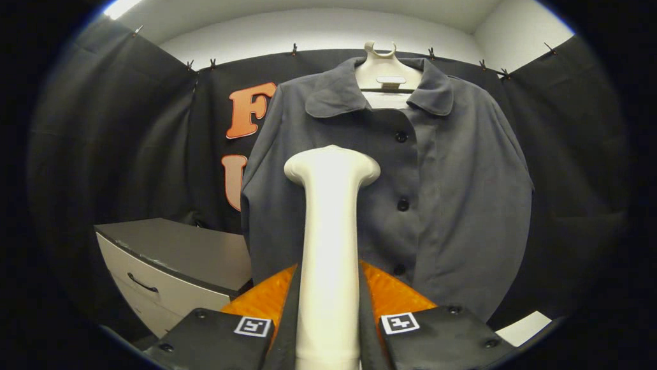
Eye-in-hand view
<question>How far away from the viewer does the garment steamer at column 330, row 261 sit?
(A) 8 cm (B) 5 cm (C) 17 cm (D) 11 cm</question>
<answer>D</answer>
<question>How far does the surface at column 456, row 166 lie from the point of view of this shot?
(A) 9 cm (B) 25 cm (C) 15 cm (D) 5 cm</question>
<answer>B</answer>
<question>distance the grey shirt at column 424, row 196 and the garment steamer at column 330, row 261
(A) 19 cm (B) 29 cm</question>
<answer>A</answer>
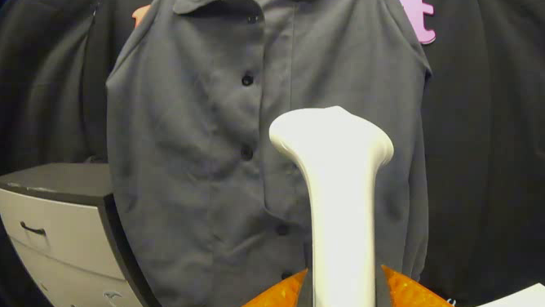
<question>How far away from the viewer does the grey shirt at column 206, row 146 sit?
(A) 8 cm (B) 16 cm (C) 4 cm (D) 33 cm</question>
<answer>D</answer>
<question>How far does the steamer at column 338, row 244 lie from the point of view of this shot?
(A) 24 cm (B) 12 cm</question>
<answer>B</answer>
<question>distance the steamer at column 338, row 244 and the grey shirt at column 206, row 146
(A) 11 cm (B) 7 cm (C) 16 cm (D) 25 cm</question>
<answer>D</answer>
